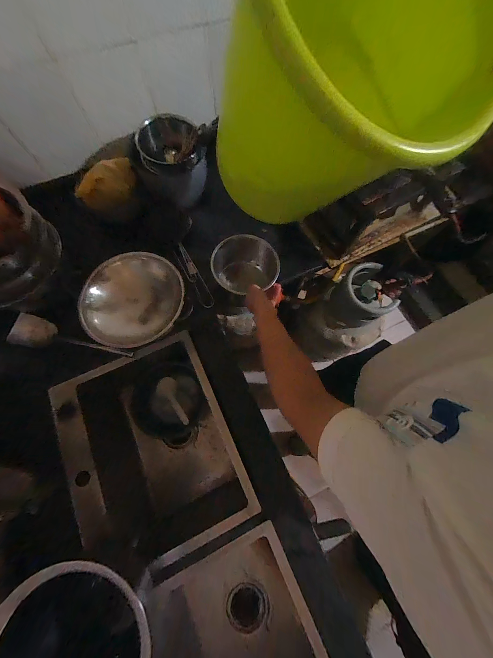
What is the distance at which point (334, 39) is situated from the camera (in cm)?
36.4

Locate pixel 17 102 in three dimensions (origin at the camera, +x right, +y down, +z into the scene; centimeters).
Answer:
(-62.7, -61.8, 62.5)

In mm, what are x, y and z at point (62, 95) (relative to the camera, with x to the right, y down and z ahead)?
(-532, -675, 661)

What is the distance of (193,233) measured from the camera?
30.74 inches

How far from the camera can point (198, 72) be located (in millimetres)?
683

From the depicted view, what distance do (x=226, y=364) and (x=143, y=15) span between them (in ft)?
2.93

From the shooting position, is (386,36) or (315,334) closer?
(386,36)

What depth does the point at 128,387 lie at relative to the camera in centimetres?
73.5

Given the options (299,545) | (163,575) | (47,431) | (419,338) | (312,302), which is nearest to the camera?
(419,338)

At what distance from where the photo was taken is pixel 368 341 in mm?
875

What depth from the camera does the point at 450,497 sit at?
16.0cm

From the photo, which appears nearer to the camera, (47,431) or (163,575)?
(163,575)

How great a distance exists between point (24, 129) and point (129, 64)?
0.36 metres

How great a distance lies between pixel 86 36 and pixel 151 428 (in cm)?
107.1

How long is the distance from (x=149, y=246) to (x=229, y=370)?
49.5 centimetres

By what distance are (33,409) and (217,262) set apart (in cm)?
65.7

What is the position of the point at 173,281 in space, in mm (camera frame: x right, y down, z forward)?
(-183, -118, 573)

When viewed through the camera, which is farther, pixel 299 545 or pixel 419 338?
pixel 299 545

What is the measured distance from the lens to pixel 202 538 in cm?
52.9

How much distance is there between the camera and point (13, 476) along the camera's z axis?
509mm

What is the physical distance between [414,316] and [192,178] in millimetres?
1479

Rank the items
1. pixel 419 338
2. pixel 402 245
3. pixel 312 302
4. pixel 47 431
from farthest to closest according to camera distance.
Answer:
1. pixel 402 245
2. pixel 312 302
3. pixel 47 431
4. pixel 419 338

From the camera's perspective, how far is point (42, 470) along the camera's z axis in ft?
1.79
